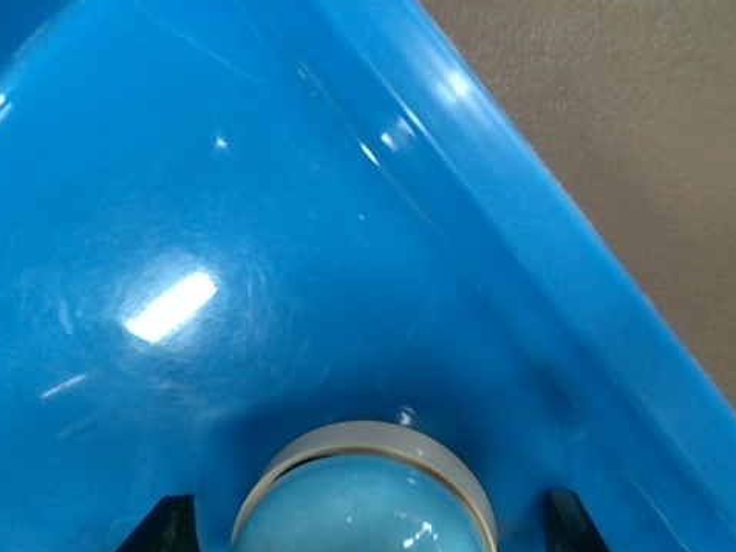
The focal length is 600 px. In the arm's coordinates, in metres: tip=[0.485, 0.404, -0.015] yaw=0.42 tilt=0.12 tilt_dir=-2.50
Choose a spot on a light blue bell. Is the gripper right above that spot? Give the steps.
Light blue bell: at (361, 532)
Where the gripper would land: (370, 504)
Offset right in the image ≈ 0.005 m
Offset up in the image ≈ 0.016 m (measured parallel to the ground, though from here the point appears below the landing spot)
Image right, in the arm's axes = (cos(yaw), sin(yaw)) = (cos(0.42), sin(0.42)) = (0.913, 0.408)
Image up, in the arm's axes = (-sin(yaw), cos(yaw)) = (-0.408, 0.913)
Move = offset right × image right + offset up × image up = 0.005 × (0.913, 0.408) + 0.016 × (-0.408, 0.913) = (-0.002, 0.017) m
New position = tip + move = (0.485, 0.404) + (-0.002, 0.017) = (0.483, 0.421) m
Length of the move = √((-0.002)² + 0.017²) = 0.017 m
Lined up (within 0.02 m)? 0.017 < 0.02, so yes
